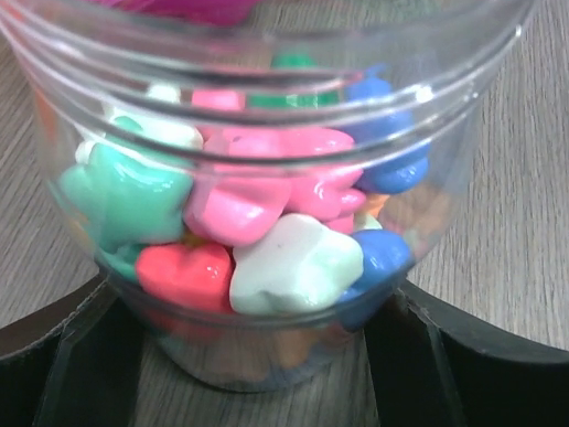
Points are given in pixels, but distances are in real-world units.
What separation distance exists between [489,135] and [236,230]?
0.533ft

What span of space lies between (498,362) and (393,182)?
0.135 ft

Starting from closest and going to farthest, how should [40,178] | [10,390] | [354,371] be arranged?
1. [10,390]
2. [354,371]
3. [40,178]

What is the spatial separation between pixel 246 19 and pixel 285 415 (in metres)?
0.182

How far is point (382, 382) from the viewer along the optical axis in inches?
4.79

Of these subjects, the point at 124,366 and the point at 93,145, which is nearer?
the point at 93,145

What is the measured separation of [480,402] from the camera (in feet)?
0.224

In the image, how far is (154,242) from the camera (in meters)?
0.077

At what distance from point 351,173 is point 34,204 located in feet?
0.438

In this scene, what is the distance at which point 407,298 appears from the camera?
0.105 meters

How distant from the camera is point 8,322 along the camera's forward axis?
141mm

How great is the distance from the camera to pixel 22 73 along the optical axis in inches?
7.75

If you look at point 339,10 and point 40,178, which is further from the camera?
point 339,10

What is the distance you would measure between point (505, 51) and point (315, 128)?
17.5 cm

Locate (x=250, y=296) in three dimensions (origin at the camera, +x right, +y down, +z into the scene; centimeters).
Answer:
(-0.6, 1.3, 7.0)

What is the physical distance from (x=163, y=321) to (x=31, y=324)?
0.087ft

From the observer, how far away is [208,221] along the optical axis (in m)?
0.073

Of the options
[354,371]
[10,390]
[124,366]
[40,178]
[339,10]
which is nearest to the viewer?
[10,390]

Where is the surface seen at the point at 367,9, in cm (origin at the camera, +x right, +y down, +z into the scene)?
(4.5, -11.0, 23.5)

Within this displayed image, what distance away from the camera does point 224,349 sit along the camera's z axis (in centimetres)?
9.5

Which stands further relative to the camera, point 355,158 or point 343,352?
point 343,352

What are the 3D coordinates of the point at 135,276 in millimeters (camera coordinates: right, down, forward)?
(-27, 12, 78)

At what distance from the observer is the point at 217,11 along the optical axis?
19.2 centimetres
